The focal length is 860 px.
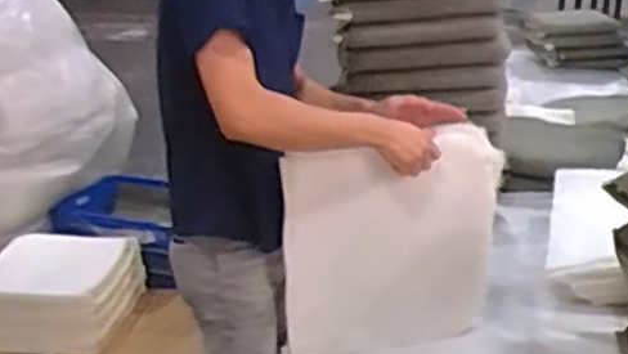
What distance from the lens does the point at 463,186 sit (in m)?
1.668

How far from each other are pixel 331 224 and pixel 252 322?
24.1 cm

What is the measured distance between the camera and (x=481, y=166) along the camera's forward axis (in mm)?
1659

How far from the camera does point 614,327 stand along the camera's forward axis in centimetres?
185.3

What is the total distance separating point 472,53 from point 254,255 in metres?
0.910

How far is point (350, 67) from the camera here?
7.431 feet

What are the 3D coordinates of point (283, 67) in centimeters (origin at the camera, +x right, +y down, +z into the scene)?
(-5.8, -21.8, 175.6)

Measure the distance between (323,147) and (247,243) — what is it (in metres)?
0.253

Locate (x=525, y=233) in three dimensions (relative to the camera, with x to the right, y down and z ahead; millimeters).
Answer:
(621, 165, 2469)

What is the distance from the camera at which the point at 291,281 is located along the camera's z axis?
1695mm

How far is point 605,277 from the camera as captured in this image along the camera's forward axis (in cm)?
190.4

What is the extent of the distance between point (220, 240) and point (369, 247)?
292 millimetres

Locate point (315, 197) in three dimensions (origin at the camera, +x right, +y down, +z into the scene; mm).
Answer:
(5, 40, 1626)

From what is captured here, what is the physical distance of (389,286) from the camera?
1751 mm

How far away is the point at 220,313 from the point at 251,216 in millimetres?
202

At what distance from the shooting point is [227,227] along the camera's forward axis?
1658mm

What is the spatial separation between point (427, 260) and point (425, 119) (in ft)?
0.979

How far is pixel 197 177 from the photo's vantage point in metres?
1.593
